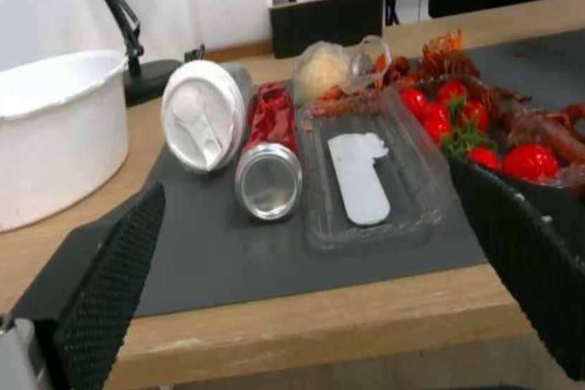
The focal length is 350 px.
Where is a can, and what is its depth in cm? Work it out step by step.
Position in the image: (268, 165)
Opposite edges: (234, 181), (302, 181)
Apparent size = 302 - 234 = 68 px
Physical size ≈ 5.4 cm
Distance = focal length × physical size / apparent size = 350 × 5.4 / 68 = 27.8 cm
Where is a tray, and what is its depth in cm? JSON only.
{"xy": [361, 182], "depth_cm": 31.3}
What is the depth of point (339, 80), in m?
0.453
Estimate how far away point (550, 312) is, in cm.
8.0
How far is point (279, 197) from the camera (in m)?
0.287
